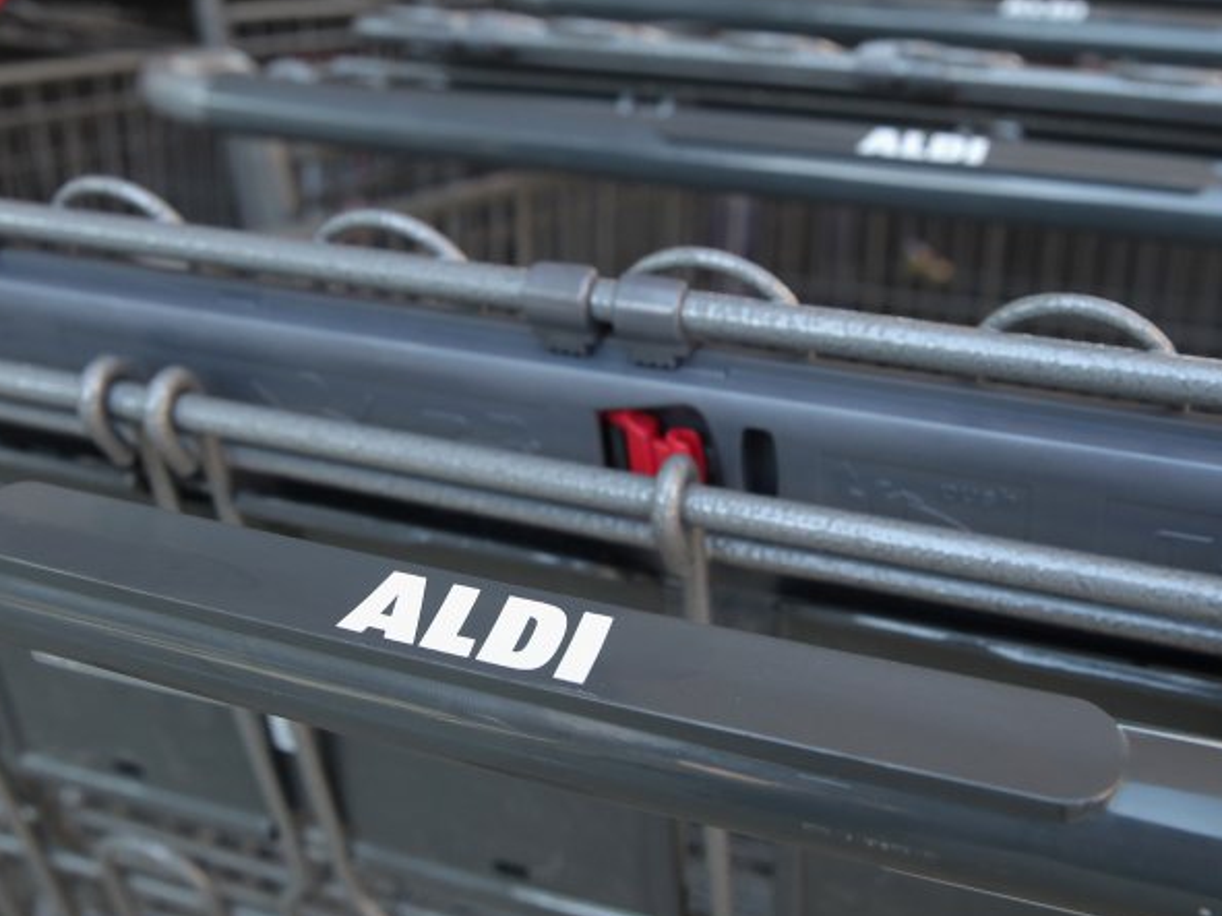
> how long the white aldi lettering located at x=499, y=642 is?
5.3cm
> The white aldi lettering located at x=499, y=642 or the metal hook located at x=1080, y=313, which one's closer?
The white aldi lettering
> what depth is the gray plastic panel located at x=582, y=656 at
38.8cm
